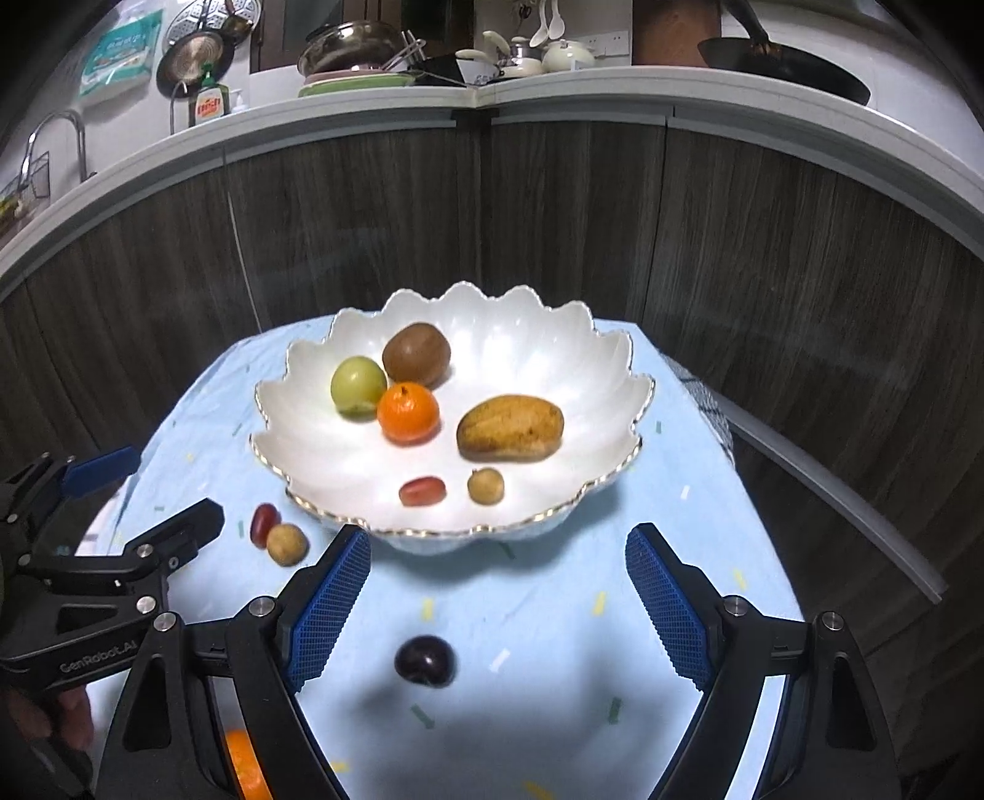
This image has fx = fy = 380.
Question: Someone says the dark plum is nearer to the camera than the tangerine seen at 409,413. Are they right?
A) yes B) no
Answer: A

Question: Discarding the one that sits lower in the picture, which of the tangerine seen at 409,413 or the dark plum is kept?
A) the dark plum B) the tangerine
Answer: B

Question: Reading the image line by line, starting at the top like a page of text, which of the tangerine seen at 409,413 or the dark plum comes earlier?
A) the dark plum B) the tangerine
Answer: B

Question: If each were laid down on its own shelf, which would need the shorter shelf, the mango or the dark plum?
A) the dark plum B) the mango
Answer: A

